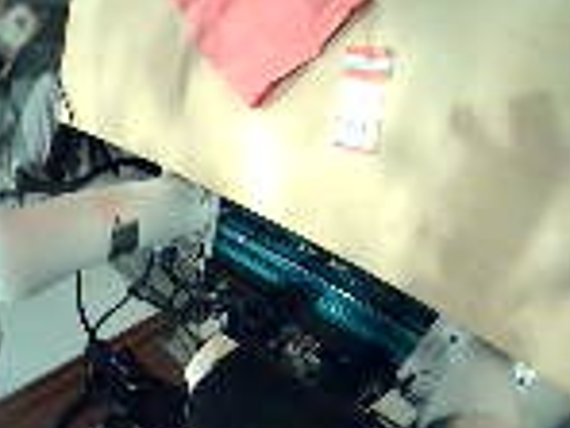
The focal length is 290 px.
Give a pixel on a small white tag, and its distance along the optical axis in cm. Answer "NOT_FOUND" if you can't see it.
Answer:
(360, 98), 25.8 centimeters
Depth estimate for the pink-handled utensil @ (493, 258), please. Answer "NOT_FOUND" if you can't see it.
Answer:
NOT_FOUND
